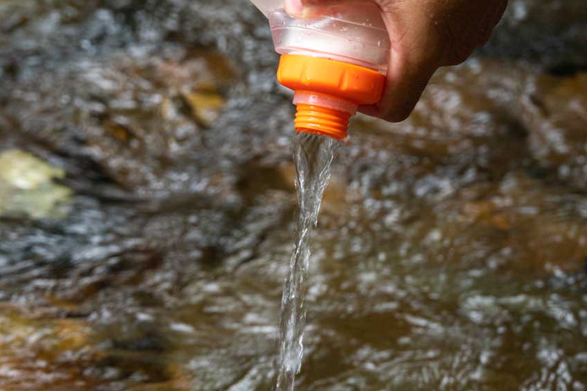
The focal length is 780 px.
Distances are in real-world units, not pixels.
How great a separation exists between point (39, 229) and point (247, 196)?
76 centimetres

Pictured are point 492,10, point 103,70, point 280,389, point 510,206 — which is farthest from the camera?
point 103,70

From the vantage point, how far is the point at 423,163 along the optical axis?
126 inches

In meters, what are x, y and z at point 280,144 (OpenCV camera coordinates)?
(-0.06, -0.22, 3.36)

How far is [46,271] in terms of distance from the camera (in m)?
2.46

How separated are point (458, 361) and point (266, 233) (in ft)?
2.93

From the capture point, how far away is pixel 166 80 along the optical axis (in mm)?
3828

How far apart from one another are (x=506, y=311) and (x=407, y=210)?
672 mm

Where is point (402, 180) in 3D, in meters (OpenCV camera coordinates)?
(0.43, -0.06, 3.07)

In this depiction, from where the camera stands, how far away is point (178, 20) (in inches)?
170

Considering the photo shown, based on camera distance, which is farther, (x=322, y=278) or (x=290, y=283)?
(x=322, y=278)

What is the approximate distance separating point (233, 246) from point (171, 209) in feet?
1.30

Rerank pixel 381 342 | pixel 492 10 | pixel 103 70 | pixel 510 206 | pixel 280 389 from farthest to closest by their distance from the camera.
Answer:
pixel 103 70
pixel 510 206
pixel 381 342
pixel 280 389
pixel 492 10

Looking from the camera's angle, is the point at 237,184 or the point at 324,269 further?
the point at 237,184

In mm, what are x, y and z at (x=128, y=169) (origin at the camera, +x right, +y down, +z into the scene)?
(-688, -111, 3260)

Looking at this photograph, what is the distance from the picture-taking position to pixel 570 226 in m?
2.68

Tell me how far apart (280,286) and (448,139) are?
1.35 meters

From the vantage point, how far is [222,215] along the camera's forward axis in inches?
113

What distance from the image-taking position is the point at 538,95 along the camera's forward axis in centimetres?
372

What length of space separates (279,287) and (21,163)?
1.34 meters

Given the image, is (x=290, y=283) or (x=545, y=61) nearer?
(x=290, y=283)

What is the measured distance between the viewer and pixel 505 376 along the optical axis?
2.03 meters

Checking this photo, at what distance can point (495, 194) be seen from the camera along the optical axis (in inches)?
116
